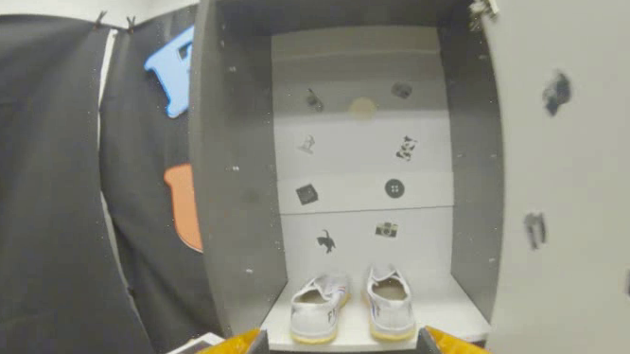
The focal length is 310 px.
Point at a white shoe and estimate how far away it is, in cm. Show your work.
Position in the image: (319, 322)
Endpoints: (291, 306), (340, 310)
Apparent span = sqrt((340 - 291)^2 + (310 - 306)^2) = 49 px
Real span ≈ 6.7 cm
Distance from the camera = focal length * real span / apparent span = 310 * 6.7 / 49 = 42.4 cm
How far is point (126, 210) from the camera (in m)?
0.83
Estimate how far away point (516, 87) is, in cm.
26.1
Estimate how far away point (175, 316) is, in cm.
89.1
